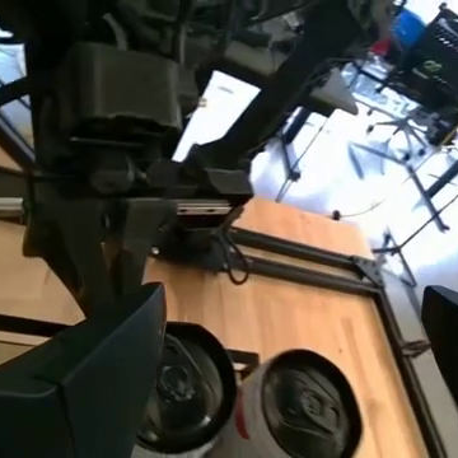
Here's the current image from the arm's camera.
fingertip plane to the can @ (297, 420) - 4 centimetres
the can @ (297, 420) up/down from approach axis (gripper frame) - 8 centimetres down
